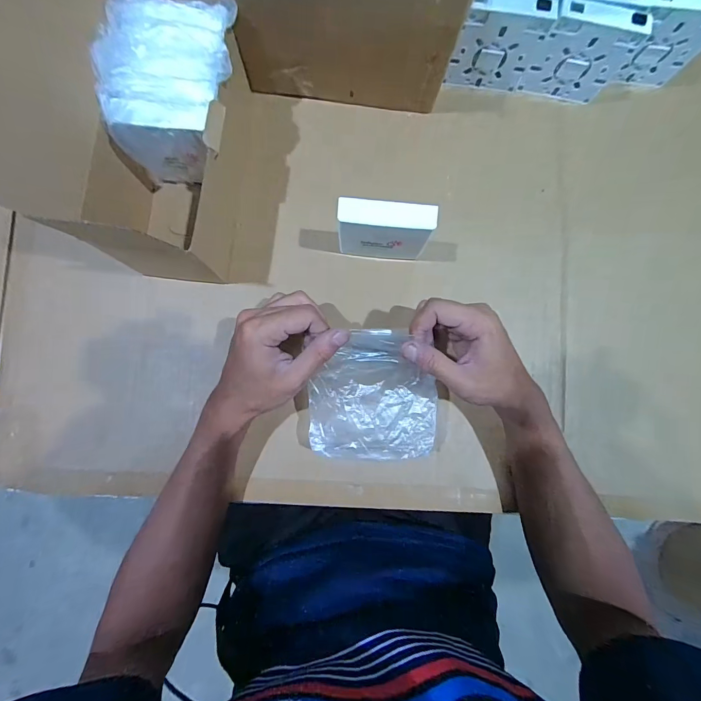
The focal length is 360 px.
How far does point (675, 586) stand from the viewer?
3.438ft

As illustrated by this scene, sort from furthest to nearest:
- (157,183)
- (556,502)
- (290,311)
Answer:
(157,183), (556,502), (290,311)

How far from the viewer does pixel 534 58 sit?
376 mm

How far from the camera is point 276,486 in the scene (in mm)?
371

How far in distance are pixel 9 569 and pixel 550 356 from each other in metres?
1.596

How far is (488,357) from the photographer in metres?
0.295

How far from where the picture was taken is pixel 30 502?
3.565ft

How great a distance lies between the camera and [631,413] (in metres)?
0.397

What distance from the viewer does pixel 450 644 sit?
0.293 m

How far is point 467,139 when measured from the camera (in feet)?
1.344

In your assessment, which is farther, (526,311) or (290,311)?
(526,311)

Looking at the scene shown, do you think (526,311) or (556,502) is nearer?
(556,502)

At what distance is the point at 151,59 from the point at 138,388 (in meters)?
0.294

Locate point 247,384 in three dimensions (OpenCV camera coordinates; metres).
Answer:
(-0.084, 0.028, 0.298)

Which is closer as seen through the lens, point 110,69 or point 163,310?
point 110,69

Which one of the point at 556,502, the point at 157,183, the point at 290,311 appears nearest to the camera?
the point at 290,311

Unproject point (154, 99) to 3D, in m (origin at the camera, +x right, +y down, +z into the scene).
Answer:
(-0.157, -0.201, 0.297)

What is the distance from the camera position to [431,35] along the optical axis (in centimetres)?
31.3

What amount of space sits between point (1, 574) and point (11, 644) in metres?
0.206

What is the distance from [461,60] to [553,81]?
0.110 metres

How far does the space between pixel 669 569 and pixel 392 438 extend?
1325 mm

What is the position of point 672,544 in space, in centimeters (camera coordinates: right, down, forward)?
(97.0, 58.4, 105.7)

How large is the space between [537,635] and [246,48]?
63.9 centimetres
